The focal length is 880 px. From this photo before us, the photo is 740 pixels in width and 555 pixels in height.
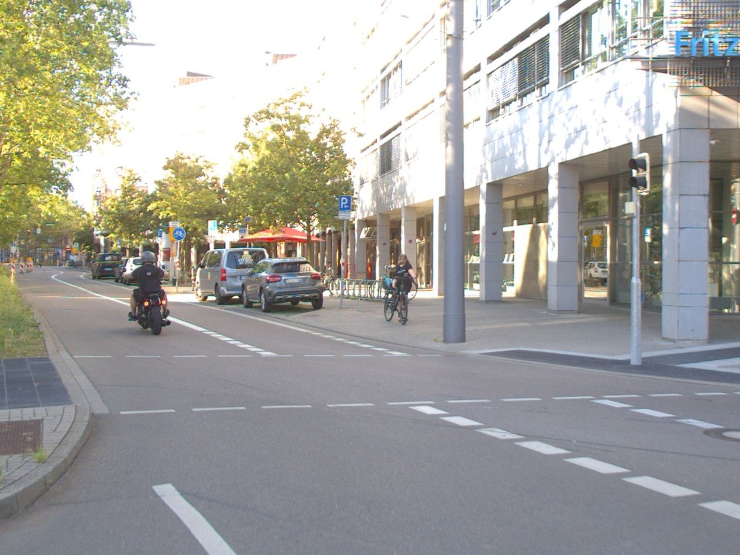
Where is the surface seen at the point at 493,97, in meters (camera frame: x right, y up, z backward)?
(3.95, 5.47, -27.94)

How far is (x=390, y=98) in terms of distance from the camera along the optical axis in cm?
4253

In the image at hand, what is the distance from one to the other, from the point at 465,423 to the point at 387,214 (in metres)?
46.6

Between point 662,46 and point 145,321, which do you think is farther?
point 145,321

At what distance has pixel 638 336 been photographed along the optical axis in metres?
13.9

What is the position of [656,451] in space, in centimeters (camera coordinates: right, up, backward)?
(202, -117, -615)

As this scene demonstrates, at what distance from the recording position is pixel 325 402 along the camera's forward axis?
26.6ft

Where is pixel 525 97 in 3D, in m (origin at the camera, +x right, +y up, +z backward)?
(4.38, 4.83, -24.55)

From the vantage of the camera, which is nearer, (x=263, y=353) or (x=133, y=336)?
(x=263, y=353)

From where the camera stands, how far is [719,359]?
12.8 m

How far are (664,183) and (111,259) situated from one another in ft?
191

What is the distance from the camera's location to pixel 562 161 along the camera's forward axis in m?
22.3

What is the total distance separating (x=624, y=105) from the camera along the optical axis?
61.3 feet

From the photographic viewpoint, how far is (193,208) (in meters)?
55.5

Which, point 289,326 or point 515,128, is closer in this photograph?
point 289,326

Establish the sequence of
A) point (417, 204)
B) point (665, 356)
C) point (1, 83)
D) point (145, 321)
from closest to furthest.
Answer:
1. point (665, 356)
2. point (145, 321)
3. point (1, 83)
4. point (417, 204)

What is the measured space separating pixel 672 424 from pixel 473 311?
42.5ft

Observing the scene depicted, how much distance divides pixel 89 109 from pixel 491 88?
984 inches

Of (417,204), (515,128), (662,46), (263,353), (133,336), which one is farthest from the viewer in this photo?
(417,204)

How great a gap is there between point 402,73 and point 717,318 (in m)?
24.8

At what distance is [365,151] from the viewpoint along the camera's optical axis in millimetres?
50361

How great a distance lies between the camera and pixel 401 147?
40038mm

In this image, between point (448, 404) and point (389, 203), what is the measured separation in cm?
3852
